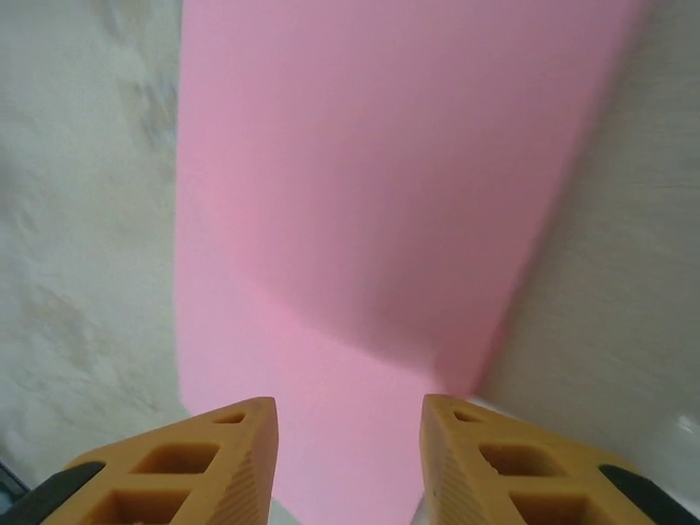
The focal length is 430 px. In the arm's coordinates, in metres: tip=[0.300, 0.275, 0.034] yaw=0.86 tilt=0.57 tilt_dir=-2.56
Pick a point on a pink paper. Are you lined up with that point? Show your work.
Pink paper: at (377, 150)
Spot straight below the gripper: (391, 372)
Error right in the image ≈ -0.004 m
Error up in the image ≈ 0.055 m
Image right, in the arm's axes = (cos(yaw), sin(yaw)) = (cos(0.86), sin(0.86)) = (0.652, 0.758)
Image up, in the arm's axes = (-sin(yaw), cos(yaw)) = (-0.758, 0.652)
Move = error right · image right + error up · image up = -0.004 · (0.652, 0.758) + 0.055 · (-0.758, 0.652) = (-0.044, 0.033) m
Target = tip + move = (0.300, 0.275) + (-0.044, 0.033) = (0.256, 0.308) m
Length of the move = √((-0.044)² + 0.033²) = 0.055 m
Lined up (within 0.02 m)? 0.055 ≥ 0.02, so no
